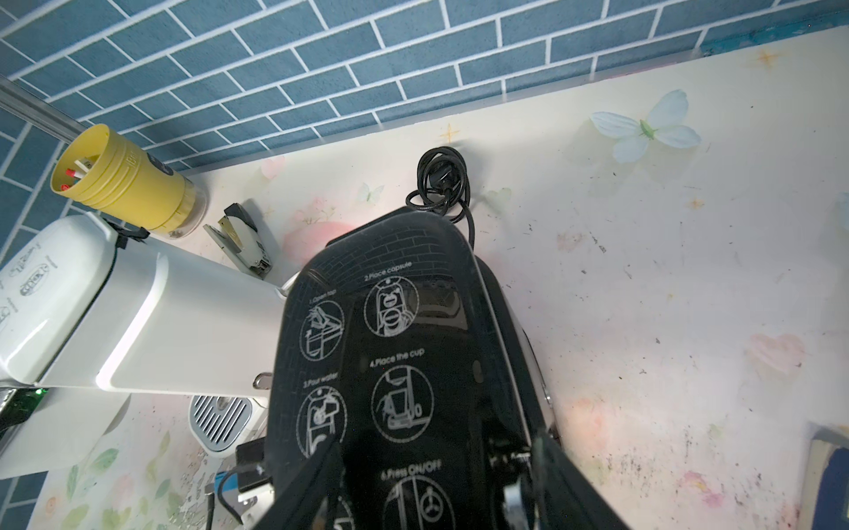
For the jaws to reach the black coffee machine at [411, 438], they need to travel 0.01 m to the left, 0.01 m up and 0.00 m back.
